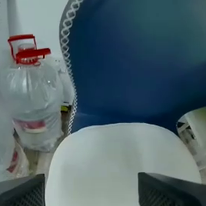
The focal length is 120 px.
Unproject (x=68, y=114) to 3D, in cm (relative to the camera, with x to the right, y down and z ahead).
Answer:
(-26.8, 9.0, 86.2)

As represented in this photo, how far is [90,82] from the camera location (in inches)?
9.34

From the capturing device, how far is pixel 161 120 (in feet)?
1.193

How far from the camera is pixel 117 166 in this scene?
0.214m

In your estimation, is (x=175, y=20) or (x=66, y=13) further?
(x=175, y=20)

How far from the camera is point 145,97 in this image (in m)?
0.286

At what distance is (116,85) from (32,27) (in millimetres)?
503

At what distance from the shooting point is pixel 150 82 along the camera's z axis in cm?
25.6

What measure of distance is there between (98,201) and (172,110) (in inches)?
12.39

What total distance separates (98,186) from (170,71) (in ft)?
0.904

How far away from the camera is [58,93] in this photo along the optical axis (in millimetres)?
474

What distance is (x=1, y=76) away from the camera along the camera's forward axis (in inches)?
14.39

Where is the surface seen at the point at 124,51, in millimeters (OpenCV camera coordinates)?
(38, -91, 199)

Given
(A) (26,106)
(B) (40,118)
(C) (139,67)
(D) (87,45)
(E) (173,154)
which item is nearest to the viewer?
(D) (87,45)

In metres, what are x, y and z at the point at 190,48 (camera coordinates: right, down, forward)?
(0.182, -0.117, 0.204)

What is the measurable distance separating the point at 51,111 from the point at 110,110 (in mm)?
307

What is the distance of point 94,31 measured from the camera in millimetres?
157

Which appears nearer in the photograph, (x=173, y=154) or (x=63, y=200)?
(x=63, y=200)

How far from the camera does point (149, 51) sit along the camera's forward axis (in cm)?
20.6

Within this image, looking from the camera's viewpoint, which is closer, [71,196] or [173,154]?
[71,196]

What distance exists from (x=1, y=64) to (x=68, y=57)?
0.491 metres

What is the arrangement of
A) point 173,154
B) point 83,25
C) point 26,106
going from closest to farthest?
point 83,25 < point 173,154 < point 26,106

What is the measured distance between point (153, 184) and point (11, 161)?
1.535ft
